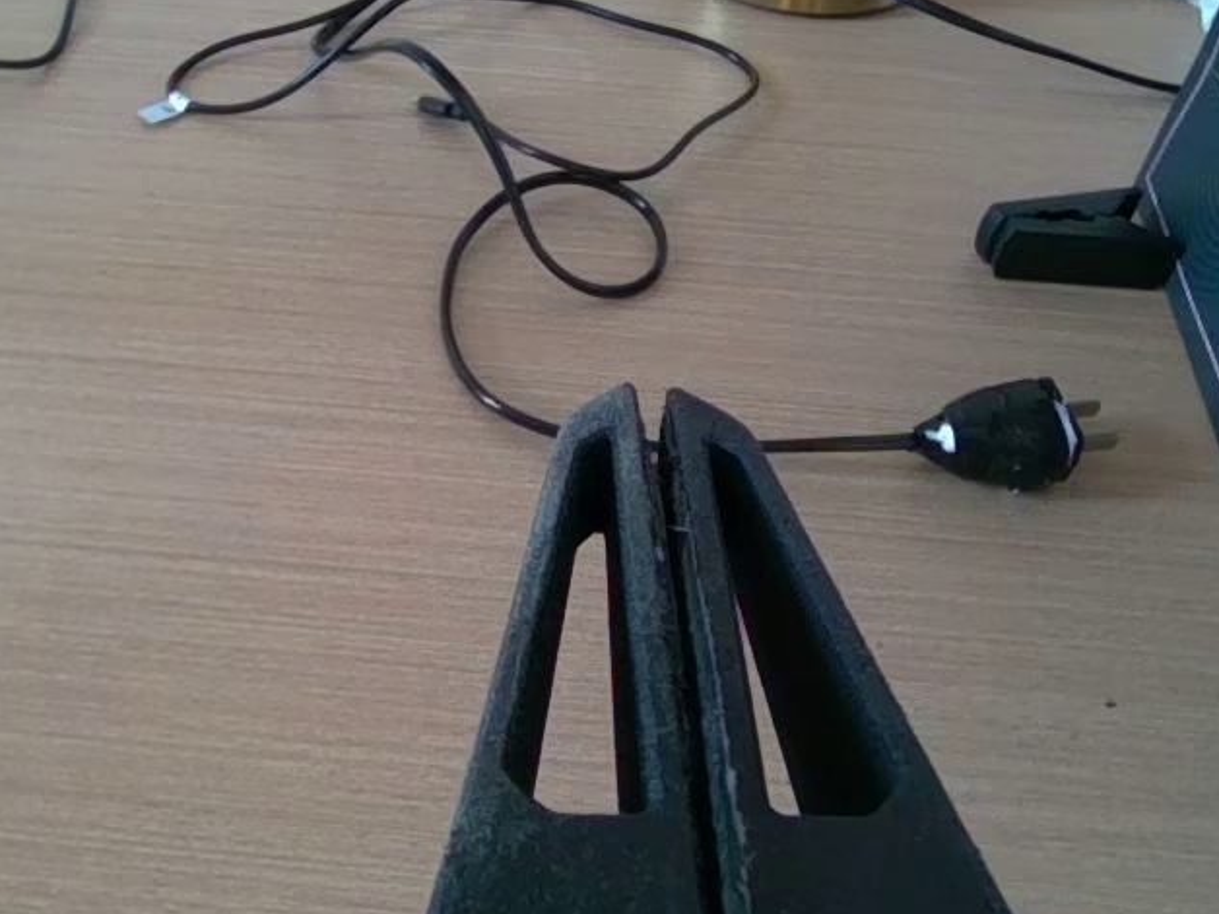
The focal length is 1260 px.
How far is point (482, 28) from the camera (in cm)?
50.6
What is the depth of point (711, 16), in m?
0.514
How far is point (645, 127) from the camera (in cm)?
46.4
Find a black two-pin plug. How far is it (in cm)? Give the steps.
Location: (1012, 437)
Edges: (986, 387), (1037, 488)
Size in the image = sqrt((1037 - 986)^2 + (488 - 387)^2) = 113 px
True size ≈ 3.1 cm
Depth = focal length * true size / size in the image = 1260 * 3.1 / 113 = 34.6 cm
